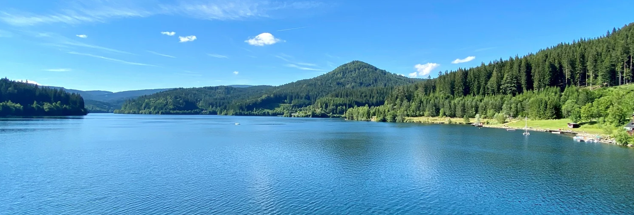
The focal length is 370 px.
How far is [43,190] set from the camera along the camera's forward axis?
103 feet

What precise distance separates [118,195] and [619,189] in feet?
135

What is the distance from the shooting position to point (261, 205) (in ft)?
87.5

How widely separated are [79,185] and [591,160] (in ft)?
185

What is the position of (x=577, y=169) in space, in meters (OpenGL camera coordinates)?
(28.87, -6.84, -38.88)

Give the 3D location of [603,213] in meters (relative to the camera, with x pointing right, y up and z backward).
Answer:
(19.19, -7.10, -23.39)

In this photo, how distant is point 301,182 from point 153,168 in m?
18.6

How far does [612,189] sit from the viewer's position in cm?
2966

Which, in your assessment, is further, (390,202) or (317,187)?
(317,187)

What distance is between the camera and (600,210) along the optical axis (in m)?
24.1

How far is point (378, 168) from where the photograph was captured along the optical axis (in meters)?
42.4

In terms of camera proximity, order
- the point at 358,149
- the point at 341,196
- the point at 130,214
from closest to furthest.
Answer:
the point at 130,214, the point at 341,196, the point at 358,149

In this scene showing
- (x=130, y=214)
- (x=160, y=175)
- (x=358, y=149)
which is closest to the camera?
(x=130, y=214)

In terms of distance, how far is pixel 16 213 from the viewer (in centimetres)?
2502

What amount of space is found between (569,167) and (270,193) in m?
34.2

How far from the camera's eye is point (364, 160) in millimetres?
47984

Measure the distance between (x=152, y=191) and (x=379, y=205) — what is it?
18.7 meters

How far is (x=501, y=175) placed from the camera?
36.9 meters

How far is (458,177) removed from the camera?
118 feet

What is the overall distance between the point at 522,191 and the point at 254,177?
24.6 metres

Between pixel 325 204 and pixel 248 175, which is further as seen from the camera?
pixel 248 175

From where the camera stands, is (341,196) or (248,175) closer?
(341,196)

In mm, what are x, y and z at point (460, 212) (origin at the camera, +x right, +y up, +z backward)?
(9945, -7209, -24686)
